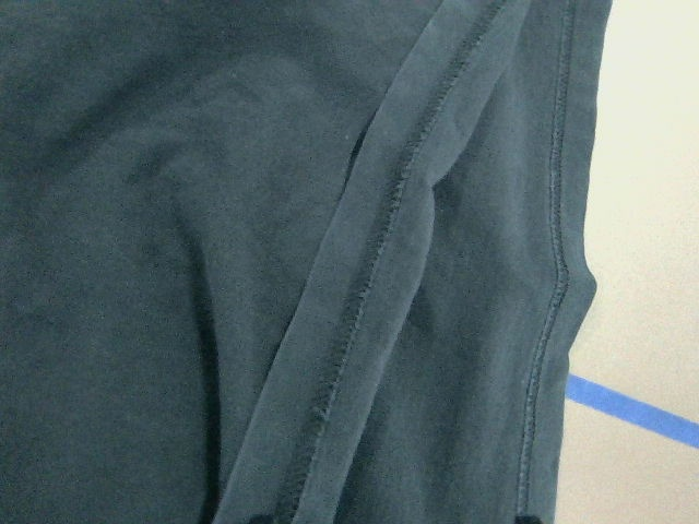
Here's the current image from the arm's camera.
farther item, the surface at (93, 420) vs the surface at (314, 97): The surface at (314, 97)
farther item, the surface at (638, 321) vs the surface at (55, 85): The surface at (638, 321)
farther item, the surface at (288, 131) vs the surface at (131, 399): The surface at (288, 131)
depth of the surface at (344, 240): 18.0 cm
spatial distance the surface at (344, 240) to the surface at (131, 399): 8.6 cm
